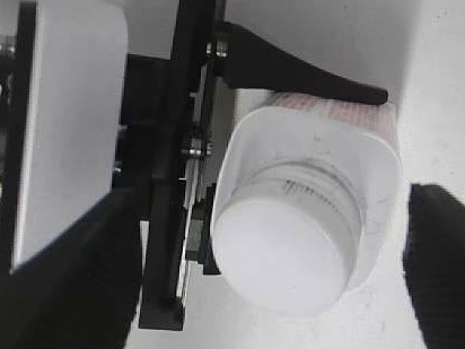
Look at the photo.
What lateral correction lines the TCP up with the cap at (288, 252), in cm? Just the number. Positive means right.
+0.4
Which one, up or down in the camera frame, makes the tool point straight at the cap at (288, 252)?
down
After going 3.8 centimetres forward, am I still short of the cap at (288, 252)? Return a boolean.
False
